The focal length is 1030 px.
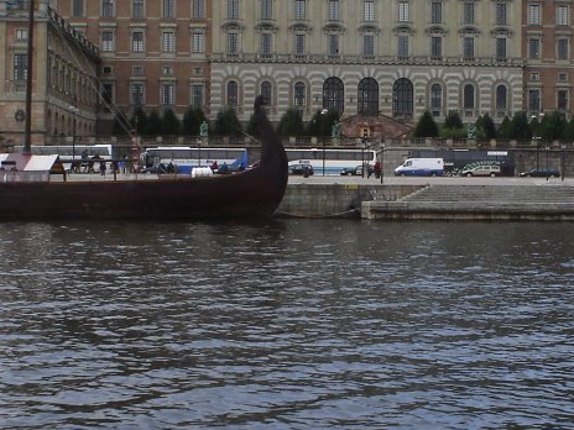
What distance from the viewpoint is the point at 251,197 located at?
46077 mm

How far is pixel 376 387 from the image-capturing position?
1305cm

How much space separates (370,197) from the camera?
165 ft

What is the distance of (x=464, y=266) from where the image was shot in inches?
1110

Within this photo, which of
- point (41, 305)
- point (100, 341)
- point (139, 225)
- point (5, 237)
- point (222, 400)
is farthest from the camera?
point (139, 225)

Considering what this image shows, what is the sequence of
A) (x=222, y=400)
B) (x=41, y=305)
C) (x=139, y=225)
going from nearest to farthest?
(x=222, y=400) → (x=41, y=305) → (x=139, y=225)

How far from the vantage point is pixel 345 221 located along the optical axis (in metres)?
47.6

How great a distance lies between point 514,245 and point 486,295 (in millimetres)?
13781

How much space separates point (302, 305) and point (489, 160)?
191 feet

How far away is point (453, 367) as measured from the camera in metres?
14.4

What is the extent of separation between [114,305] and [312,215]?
29885mm

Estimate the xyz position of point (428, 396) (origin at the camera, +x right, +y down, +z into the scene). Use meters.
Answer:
(1.75, 2.25, 12.69)

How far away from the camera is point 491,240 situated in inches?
1473

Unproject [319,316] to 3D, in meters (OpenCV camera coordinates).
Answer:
(0.61, 1.87, 18.91)

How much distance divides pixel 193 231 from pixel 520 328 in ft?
77.4

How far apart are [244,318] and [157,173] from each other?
1613 inches

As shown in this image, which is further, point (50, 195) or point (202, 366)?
point (50, 195)

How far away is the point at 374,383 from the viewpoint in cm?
1326

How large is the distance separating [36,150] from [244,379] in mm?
60346

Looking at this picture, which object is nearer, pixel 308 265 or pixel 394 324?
pixel 394 324

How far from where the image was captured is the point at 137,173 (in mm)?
54141

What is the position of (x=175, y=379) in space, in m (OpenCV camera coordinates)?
(-1.45, 2.15, 13.56)

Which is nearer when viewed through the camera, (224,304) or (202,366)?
(202,366)
